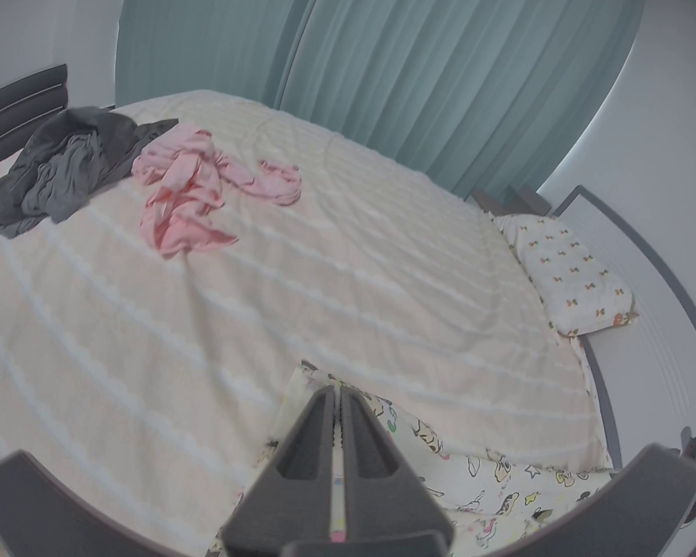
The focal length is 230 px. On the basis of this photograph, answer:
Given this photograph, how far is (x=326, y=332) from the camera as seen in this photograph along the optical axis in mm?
279

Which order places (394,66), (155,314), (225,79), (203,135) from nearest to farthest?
(155,314), (203,135), (394,66), (225,79)

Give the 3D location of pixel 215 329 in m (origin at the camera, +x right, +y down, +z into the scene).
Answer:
(-0.143, 0.056, 0.222)

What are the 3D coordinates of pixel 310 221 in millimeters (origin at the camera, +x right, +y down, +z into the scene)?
(-70, -107, 415)

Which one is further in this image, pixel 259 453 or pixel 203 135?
pixel 203 135

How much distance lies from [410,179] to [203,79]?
143.8cm

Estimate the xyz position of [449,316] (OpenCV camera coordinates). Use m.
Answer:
(0.184, 0.070, 0.395)

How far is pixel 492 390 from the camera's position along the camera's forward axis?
0.321 meters

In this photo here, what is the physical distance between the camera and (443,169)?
4.037 ft

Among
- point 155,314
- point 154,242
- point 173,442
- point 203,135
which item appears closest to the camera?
point 173,442

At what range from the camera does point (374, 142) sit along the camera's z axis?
1.182 metres

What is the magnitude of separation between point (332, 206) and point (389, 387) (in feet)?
1.203

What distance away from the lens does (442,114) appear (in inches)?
39.78

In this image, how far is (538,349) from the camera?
0.458 m

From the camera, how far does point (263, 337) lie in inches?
9.44

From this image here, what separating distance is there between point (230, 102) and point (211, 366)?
42.92 inches

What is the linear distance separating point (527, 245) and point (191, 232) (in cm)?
108.0

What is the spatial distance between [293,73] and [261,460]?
4.997ft

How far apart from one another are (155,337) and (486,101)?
1.546 metres

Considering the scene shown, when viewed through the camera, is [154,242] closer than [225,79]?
Yes

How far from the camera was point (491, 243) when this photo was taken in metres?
0.759

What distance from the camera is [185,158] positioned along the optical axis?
29.1 cm

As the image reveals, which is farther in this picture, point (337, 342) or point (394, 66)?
point (394, 66)
